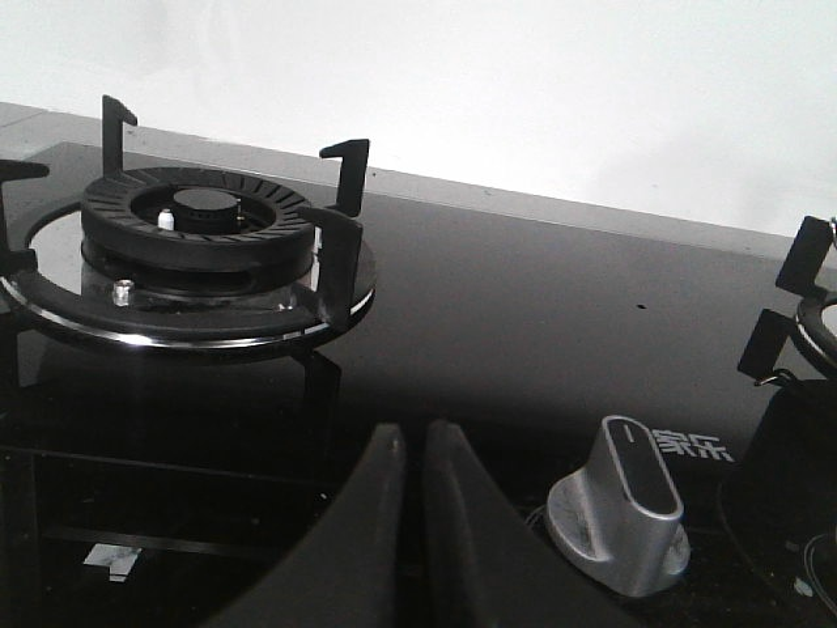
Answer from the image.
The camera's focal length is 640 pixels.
(1) Say the move that gets the fingers lined up with the silver knob. [millimetres]
Solution: It needs 57 mm to the right and 44 mm down.
(2) What advance is still needed to bring the fingertips level with the silver knob (millimetres)?
Solution: 45 mm forward.
(3) Report fingertip-to-empty burner range. [millimetres]
Solution: Something like 223 mm.
